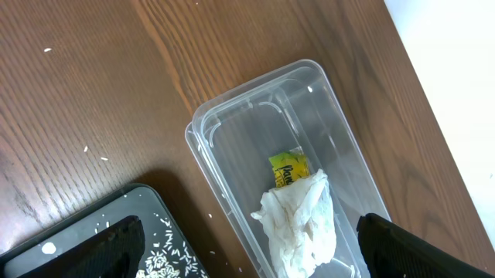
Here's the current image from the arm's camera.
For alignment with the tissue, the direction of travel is right.
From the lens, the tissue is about 29.6 cm away.
